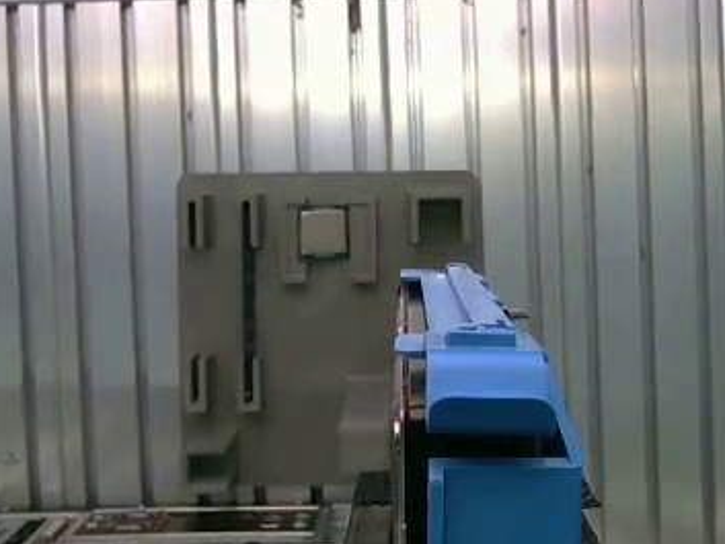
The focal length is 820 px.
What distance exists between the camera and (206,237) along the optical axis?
56.7 cm

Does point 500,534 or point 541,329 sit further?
point 541,329

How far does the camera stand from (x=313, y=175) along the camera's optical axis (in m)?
0.56

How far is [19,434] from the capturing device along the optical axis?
601 mm

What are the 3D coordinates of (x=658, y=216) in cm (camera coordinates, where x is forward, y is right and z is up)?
(56.3, 20.9, 3.9)

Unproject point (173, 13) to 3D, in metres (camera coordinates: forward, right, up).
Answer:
(0.565, -0.132, 0.181)

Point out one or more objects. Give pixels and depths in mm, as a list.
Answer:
- disk [479, 456]: 118 mm

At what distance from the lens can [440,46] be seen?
0.56 m

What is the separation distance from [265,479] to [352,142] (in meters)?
0.24

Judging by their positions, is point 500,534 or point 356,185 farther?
point 356,185

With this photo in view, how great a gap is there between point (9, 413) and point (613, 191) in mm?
454

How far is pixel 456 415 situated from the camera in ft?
0.38

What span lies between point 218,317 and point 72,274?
0.356ft

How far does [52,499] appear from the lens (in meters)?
0.60

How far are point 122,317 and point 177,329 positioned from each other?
0.04 metres

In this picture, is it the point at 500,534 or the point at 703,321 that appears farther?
the point at 703,321

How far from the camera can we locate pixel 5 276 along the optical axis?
590 mm

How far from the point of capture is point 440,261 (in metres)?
0.55
